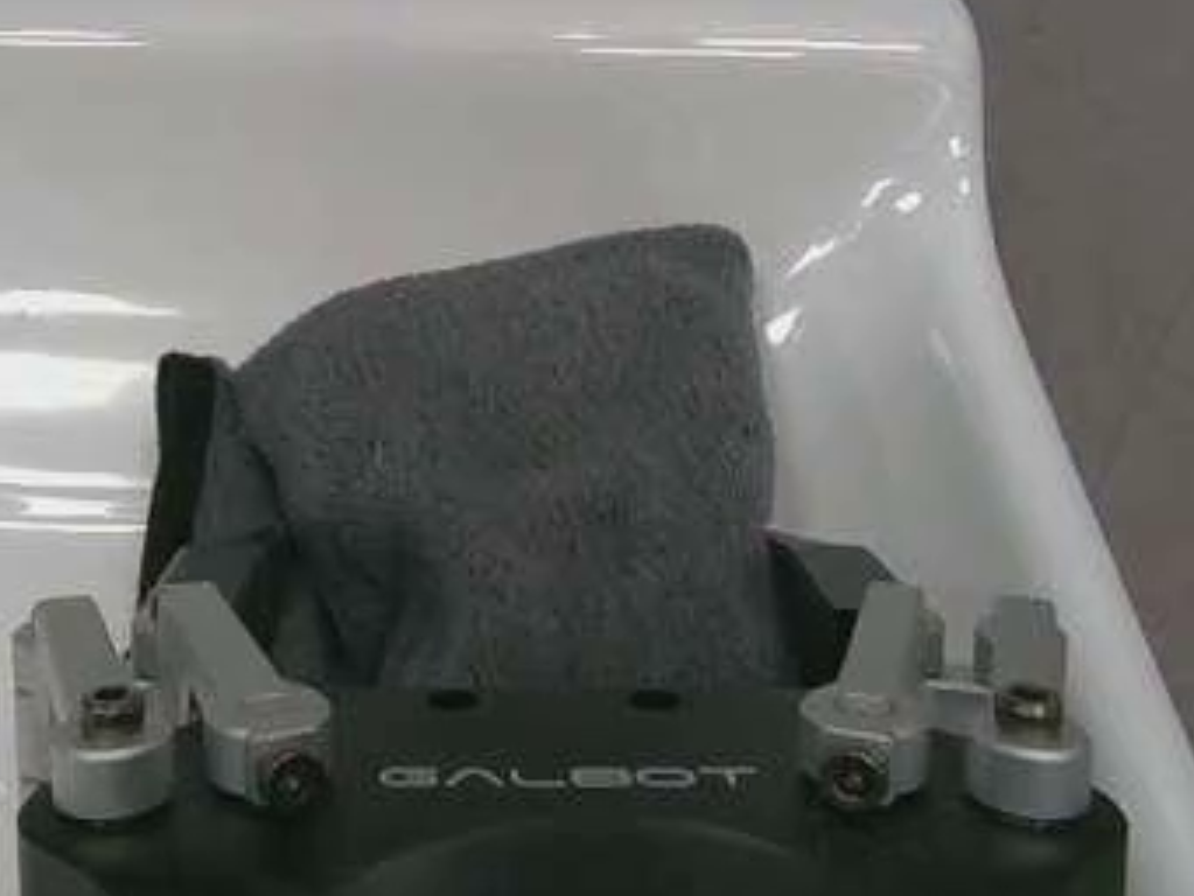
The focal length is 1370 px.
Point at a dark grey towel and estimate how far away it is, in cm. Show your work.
Pixel: (523, 369)
Edges: (204, 487), (771, 453)
Size in the image = √((771 - 204)² + (487 - 453)²) = 568 px
True size ≈ 9.1 cm
Distance = focal length · true size / size in the image = 1370 · 9.1 / 568 = 21.9 cm
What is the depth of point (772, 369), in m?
0.25
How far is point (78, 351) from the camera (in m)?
0.27
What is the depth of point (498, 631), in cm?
17.8
